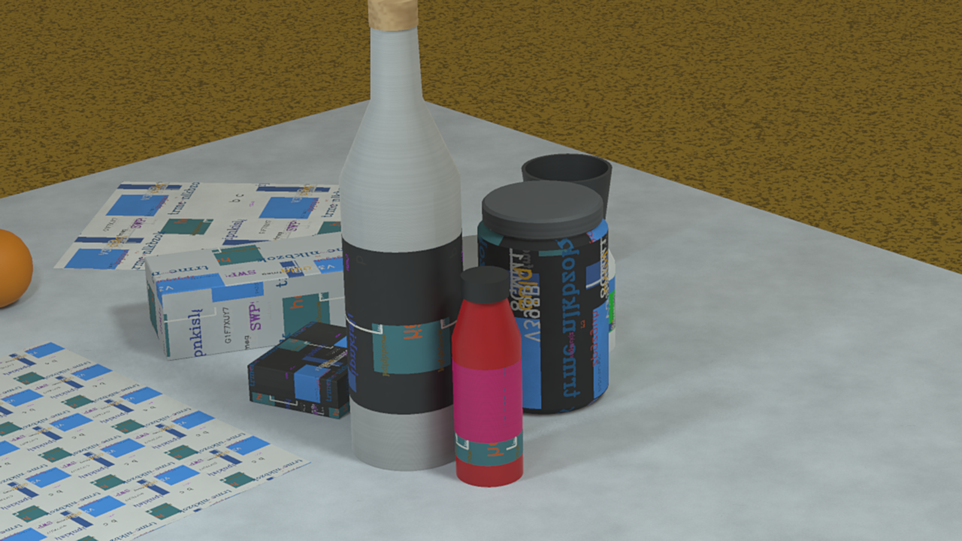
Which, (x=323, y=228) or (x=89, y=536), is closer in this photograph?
(x=89, y=536)

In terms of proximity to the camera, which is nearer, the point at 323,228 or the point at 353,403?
the point at 353,403

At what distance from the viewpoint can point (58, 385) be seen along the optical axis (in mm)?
1561

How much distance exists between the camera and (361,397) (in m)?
1.418

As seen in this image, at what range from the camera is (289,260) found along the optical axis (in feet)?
5.355

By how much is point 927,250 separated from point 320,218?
2.554 meters

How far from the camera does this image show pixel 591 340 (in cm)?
148.5

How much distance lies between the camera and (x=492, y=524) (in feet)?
4.440

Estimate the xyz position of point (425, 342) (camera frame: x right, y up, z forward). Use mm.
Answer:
(-35, -45, 1392)

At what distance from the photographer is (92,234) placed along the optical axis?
1845 mm

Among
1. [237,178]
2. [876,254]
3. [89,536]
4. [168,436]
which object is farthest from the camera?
[237,178]

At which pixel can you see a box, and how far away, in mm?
[243, 294], 1595 mm

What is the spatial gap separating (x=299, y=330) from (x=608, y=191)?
11.34 inches

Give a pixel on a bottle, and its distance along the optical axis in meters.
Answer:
(400, 260), 1.370 meters

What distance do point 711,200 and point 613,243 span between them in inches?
5.21

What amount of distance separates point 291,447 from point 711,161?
3362 mm

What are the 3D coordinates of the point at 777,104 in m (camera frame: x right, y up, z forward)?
(0.681, 0.380, 5.110)

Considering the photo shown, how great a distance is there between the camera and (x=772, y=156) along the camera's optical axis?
4.765 meters

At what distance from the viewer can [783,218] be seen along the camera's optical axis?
1.841 meters
